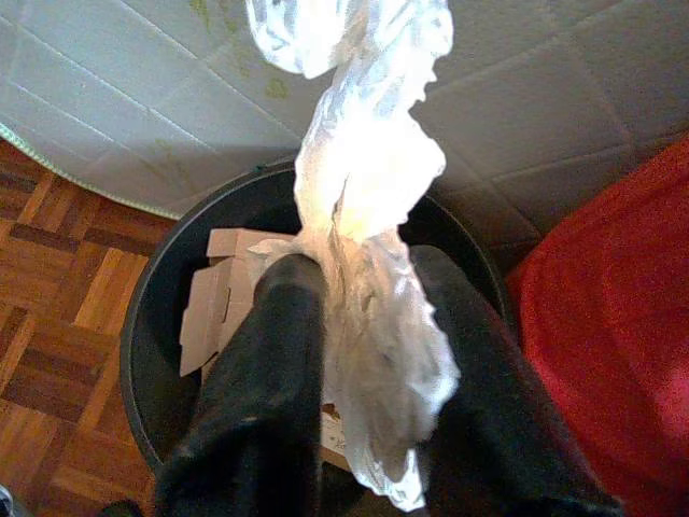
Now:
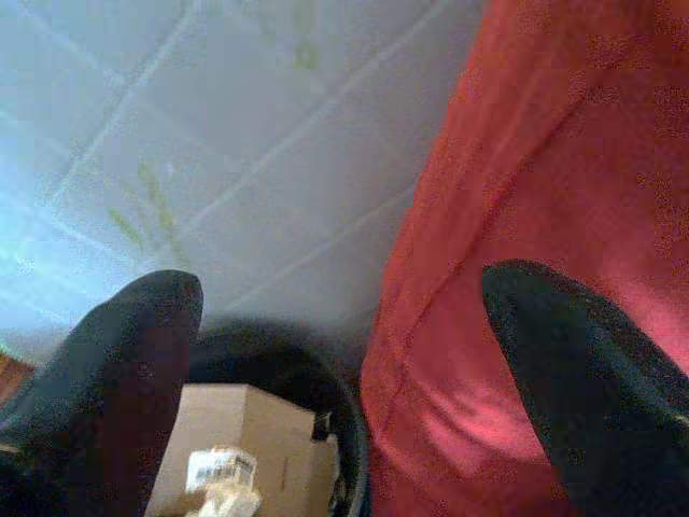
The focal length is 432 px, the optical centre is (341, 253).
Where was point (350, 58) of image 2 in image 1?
out of view
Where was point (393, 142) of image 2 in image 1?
out of view
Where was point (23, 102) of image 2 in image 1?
out of view
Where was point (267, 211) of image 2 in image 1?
out of view
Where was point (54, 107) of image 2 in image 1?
out of view
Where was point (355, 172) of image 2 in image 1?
out of view
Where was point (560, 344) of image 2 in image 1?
on the gripper
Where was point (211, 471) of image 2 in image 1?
hidden
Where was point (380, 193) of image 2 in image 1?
out of view
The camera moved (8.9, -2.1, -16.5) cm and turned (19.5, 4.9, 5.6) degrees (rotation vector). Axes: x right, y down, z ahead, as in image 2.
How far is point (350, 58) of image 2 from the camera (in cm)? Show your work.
Match in image 1: out of view, so can't triangulate
Estimated depth ≈ 28.9 cm
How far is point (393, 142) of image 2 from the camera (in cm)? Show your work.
Match in image 1: out of view, so can't triangulate
Estimated depth ≈ 33.5 cm
